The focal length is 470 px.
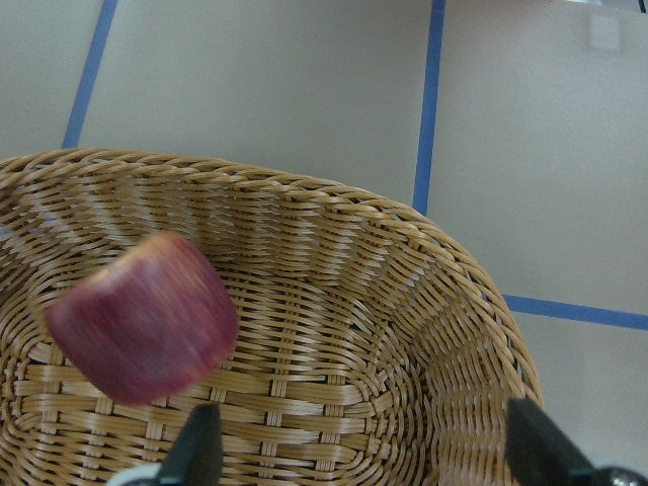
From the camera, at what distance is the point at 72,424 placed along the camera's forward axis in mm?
260

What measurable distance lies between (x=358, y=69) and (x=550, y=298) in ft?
0.668

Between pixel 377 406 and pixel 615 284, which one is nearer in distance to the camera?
pixel 377 406

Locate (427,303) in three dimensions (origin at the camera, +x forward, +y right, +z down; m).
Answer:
(0.260, 0.056, 0.033)

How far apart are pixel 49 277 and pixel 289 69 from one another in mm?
207

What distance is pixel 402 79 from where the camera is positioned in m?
0.337

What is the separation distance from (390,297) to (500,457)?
9.8cm

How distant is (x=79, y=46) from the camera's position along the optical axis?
1.085 feet

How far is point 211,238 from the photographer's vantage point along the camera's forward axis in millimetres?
277

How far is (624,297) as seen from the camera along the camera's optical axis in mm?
308

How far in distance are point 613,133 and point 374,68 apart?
17.7 centimetres

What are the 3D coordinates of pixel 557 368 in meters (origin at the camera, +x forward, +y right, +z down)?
(0.294, 0.145, 0.078)

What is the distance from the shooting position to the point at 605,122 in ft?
1.107

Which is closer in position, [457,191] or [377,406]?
[377,406]

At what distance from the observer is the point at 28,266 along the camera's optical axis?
0.274 m

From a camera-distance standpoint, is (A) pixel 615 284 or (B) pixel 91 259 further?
(A) pixel 615 284

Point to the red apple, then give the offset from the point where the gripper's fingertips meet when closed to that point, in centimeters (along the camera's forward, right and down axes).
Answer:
(141, 317), offset (5.8, -9.7, -2.3)

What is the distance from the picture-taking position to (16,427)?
0.258 m
